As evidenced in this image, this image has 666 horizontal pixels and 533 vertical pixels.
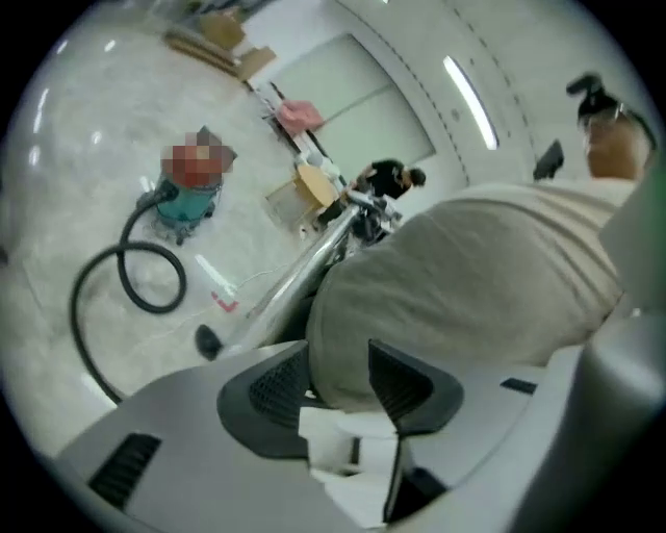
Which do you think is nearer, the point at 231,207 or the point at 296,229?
the point at 231,207

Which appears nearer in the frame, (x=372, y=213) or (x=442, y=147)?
(x=372, y=213)

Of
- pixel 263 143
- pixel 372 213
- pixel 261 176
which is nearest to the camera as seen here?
pixel 372 213

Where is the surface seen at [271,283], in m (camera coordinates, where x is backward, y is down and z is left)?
(-1.075, 0.137, 0.469)

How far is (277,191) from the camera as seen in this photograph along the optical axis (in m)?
1.411

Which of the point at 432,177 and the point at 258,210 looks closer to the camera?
the point at 258,210

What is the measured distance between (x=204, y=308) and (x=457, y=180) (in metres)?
4.308

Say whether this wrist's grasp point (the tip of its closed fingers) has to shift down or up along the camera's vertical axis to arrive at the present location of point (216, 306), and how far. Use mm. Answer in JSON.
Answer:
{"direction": "down", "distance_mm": 167}

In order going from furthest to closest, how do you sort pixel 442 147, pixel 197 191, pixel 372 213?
pixel 442 147
pixel 197 191
pixel 372 213

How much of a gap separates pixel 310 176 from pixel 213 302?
139.3 centimetres

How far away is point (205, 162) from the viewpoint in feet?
1.587

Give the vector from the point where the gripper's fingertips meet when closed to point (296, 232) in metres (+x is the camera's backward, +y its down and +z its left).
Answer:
(-1.527, -0.396, 0.441)

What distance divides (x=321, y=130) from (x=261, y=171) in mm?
2204

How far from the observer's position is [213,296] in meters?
0.702

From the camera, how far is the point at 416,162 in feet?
8.907

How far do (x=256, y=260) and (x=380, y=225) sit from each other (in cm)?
94.2

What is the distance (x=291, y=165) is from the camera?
2.371 metres

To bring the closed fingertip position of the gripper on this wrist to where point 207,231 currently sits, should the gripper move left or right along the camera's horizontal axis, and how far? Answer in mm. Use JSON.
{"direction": "left", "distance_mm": 800}

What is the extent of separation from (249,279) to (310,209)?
34.69 inches

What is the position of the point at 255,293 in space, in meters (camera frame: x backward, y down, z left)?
(-0.936, 0.183, 0.520)

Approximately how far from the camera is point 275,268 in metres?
1.175

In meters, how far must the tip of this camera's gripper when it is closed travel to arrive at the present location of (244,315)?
0.912

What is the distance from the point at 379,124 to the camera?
2513 millimetres

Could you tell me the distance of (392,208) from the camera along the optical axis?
0.424 meters

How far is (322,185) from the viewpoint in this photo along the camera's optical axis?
1.667 meters

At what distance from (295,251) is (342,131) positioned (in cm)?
296.4

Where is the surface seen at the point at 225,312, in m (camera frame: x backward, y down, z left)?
(-0.720, 0.258, 0.594)
